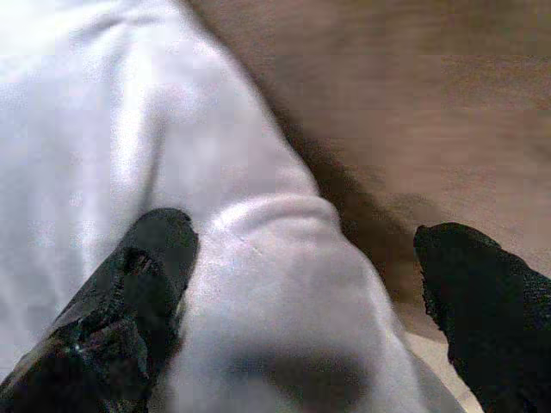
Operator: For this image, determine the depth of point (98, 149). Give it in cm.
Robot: Approximately 10.2 cm.
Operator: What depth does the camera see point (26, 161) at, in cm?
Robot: Approximately 10.1 cm.
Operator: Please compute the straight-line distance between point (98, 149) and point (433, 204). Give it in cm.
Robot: Approximately 13.2 cm.
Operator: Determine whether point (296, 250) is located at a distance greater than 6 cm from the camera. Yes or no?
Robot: Yes.
